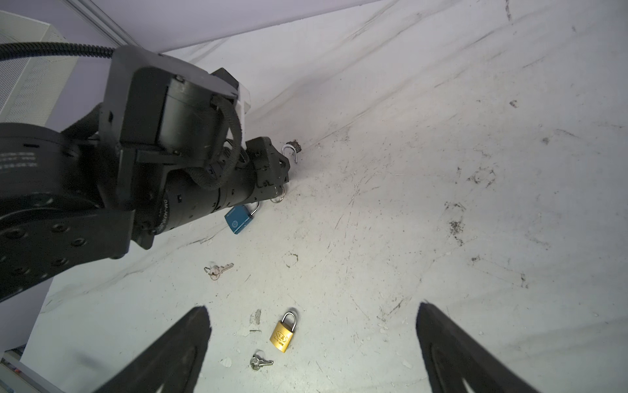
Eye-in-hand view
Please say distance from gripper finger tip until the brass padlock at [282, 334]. 0.224 m
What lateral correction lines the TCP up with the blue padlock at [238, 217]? left by 0.109 m
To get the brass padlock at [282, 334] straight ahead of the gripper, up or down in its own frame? down
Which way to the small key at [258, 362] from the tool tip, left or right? left
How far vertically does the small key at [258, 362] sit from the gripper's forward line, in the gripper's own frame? down by 0.230 m
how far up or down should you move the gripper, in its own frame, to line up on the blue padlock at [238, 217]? down by 0.105 m
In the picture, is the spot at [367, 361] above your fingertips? no
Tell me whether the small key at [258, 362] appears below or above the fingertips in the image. below
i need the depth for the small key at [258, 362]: 0.288 m
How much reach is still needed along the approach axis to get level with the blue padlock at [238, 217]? 0.232 m
